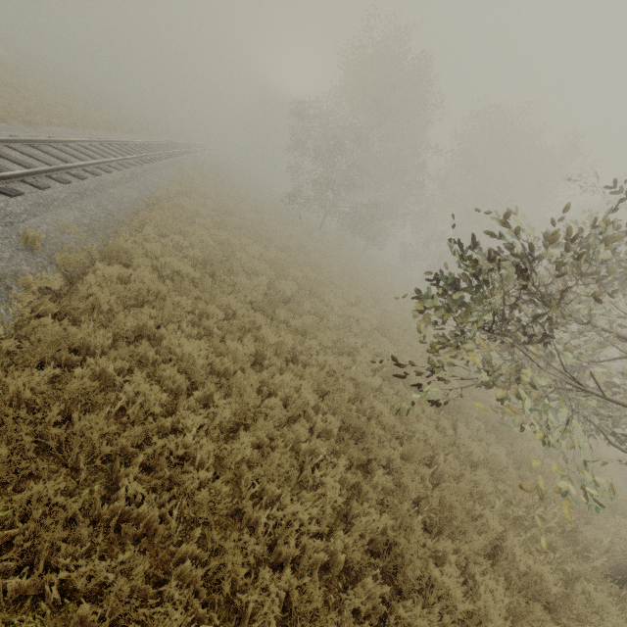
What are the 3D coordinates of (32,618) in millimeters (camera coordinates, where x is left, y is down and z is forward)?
(2347, 2551, 2621)

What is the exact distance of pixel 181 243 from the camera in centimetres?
1024

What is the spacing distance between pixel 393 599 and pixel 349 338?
717 cm

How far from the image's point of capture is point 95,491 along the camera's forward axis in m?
3.62

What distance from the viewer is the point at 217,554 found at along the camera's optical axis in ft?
12.1

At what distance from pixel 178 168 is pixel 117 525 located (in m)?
22.0

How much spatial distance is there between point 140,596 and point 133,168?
16.9 meters

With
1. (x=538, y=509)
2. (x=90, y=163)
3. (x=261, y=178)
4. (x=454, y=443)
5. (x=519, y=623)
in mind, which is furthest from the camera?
(x=261, y=178)

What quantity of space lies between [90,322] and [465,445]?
8.96 meters

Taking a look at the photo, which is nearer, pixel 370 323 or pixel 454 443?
pixel 454 443

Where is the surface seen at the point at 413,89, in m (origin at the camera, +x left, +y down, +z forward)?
(-7.67, -17.09, 23.94)

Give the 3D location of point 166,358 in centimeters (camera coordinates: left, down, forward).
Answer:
(276, 84, 588)

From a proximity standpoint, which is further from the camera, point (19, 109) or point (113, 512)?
point (19, 109)

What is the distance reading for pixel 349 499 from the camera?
5.35m

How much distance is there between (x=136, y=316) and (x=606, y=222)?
7.91 m

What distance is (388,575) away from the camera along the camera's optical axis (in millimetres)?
4516

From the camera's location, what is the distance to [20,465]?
3.27 m

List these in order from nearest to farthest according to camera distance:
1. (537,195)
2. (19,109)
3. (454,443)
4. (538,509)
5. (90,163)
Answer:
(538,509) → (454,443) → (90,163) → (19,109) → (537,195)

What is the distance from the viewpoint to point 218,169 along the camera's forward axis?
34.9 meters

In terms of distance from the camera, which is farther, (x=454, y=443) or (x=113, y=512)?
(x=454, y=443)

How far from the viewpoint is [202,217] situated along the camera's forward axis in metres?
15.5
